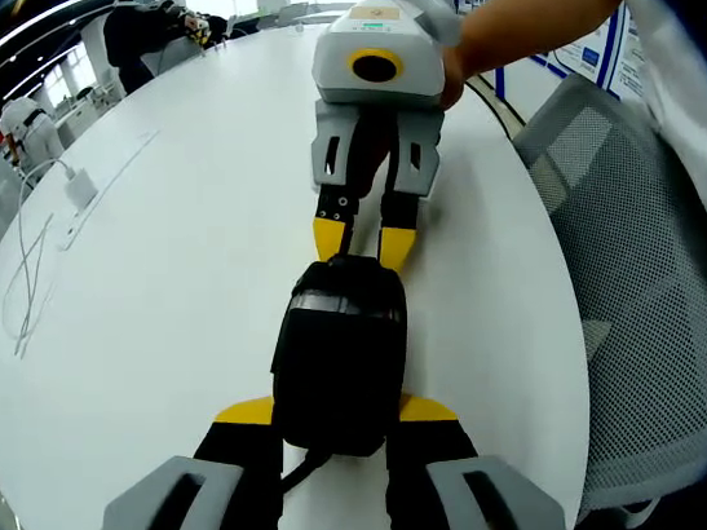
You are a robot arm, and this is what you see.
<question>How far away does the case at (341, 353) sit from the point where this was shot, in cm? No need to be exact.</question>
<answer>8</answer>
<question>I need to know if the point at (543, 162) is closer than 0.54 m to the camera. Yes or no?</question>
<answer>Yes</answer>
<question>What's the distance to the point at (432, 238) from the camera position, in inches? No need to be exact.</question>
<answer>9</answer>
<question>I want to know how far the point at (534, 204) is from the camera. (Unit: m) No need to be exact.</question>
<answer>0.24</answer>
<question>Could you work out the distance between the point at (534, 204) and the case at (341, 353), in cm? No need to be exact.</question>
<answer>28</answer>
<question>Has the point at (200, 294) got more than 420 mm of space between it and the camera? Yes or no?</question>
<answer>No</answer>
